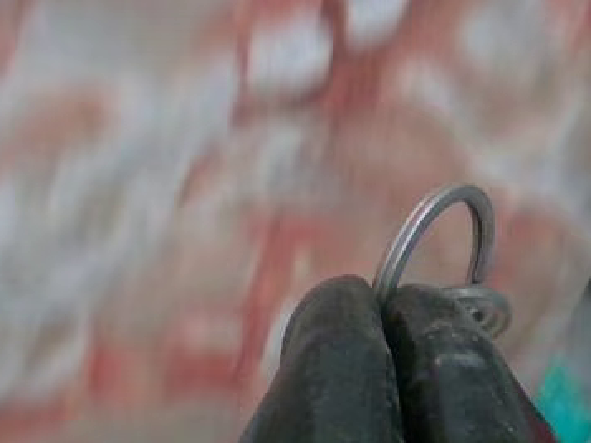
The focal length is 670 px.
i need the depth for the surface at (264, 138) Approximately 23.1 cm.
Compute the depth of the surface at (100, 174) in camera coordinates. Approximately 21.8 cm.
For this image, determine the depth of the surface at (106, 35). Approximately 19.8 cm.
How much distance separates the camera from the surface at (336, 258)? Approximately 26.7 cm.
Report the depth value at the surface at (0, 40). Approximately 18.9 cm.
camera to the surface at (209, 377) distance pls Approximately 27.9 cm.
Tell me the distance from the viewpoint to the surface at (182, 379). Approximately 27.5 cm.
